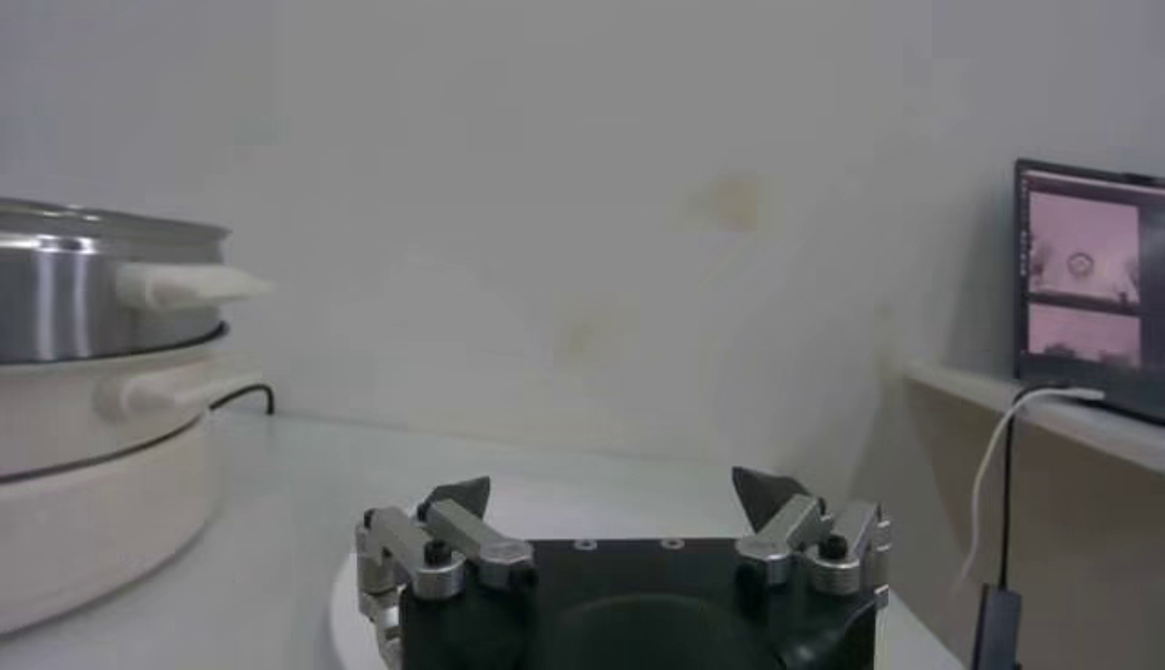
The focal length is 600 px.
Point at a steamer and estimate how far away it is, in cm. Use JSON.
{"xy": [91, 394], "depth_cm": 31.3}
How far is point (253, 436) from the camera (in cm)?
63.9
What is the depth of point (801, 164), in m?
0.71
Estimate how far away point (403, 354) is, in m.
0.71
